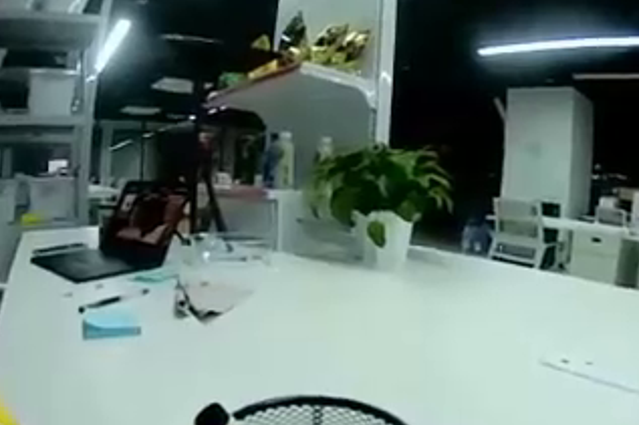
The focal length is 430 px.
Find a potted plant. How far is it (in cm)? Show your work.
Pixel: (375, 186)
Edge pixels: (347, 226), (422, 150)
Apparent size = √((422 − 347)² + (226 − 150)²) = 107 px
True size ≈ 26.5 cm
Distance from the camera = focal length × true size ÷ apparent size = 430 × 26.5 ÷ 107 = 106.5 cm
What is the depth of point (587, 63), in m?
4.44
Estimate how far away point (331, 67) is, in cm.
126.9
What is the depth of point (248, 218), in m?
1.24
